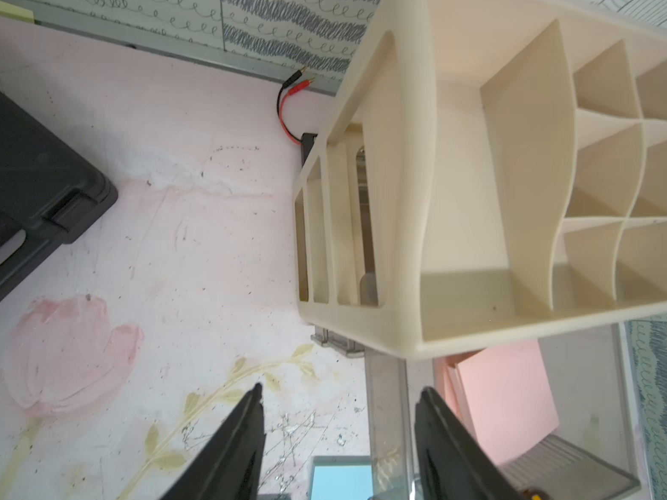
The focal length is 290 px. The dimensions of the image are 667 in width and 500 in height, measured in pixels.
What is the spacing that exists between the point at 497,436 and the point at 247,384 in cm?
25.2

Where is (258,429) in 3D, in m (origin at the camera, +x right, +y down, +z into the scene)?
(-0.024, 0.054, 0.094)

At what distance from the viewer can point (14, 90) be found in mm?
307

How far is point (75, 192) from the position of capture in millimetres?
261

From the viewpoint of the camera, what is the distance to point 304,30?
36.1 centimetres

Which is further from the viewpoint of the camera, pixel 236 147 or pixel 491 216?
pixel 236 147

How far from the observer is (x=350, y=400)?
1.194 ft

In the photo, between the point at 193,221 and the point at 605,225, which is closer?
the point at 605,225

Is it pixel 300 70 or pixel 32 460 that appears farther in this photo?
pixel 300 70

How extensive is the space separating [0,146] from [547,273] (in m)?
0.41

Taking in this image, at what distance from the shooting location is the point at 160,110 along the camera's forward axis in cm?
34.7

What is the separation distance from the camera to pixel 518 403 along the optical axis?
0.20 metres

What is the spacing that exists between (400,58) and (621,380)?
0.838 feet

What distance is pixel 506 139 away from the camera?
169 mm

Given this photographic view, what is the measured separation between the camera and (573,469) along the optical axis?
21.1cm

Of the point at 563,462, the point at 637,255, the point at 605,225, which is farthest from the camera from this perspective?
the point at 563,462

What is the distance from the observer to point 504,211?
173 mm

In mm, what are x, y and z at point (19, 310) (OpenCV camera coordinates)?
(-302, 54, 285)

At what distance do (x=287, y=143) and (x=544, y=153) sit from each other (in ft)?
1.01

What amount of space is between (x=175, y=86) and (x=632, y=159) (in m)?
0.44

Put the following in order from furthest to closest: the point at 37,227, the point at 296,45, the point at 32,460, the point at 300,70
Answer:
the point at 300,70
the point at 296,45
the point at 32,460
the point at 37,227

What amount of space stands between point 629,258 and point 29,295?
515mm

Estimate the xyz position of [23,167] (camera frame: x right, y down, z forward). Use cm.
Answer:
(-26.1, -6.5, 24.7)
